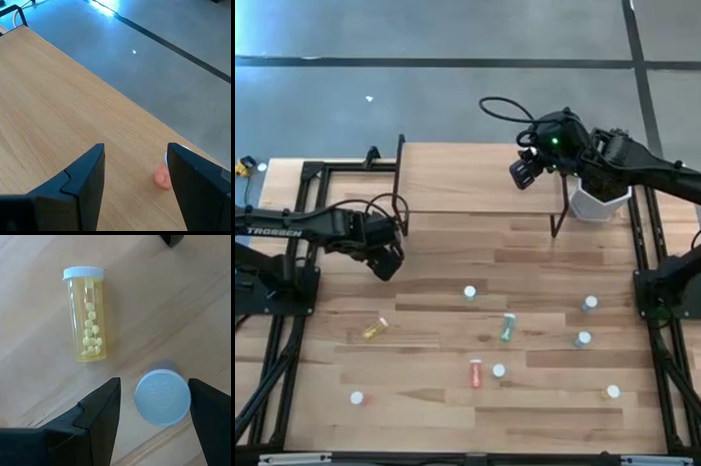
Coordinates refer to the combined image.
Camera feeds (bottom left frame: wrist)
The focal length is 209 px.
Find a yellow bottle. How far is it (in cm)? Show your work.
Pixel: (87, 315)
Opposite edges: (82, 266), (87, 361)
Apparent size = sqrt((87 - 82)^2 + (361 - 266)^2) = 95 px
Physical size ≈ 6.8 cm
Distance = focal length * physical size / apparent size = 209 * 6.8 / 95 = 15.0 cm
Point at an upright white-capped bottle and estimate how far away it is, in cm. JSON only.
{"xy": [163, 397], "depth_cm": 9.8}
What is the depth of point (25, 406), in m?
0.18
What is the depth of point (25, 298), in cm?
16.5
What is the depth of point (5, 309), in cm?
16.8
